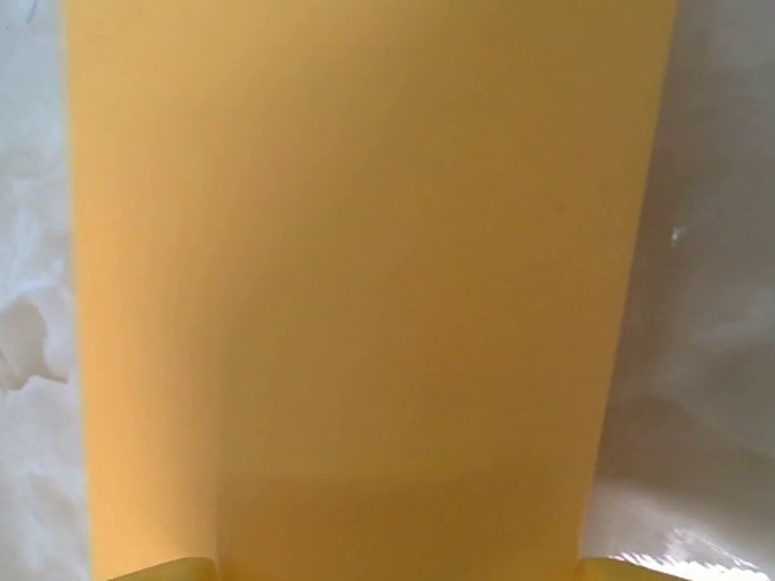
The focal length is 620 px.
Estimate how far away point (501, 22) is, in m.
0.08
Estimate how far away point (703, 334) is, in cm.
9.5
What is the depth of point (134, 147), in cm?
9.0
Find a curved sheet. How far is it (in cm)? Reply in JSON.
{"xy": [361, 285], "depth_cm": 8.7}
